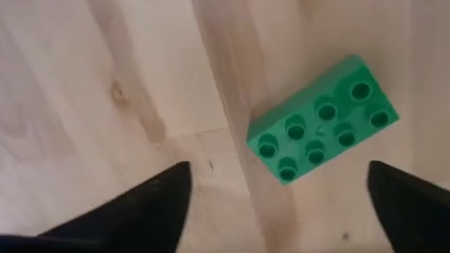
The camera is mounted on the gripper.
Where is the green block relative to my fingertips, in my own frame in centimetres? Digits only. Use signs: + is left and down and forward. (-3.0, -1.7, 3.0)
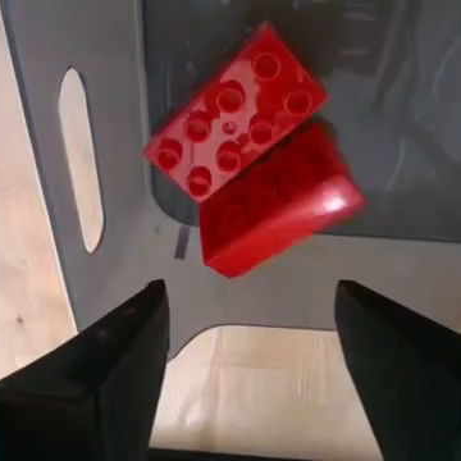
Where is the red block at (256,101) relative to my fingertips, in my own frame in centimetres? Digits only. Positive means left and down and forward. (-0.4, -5.0, 5.1)
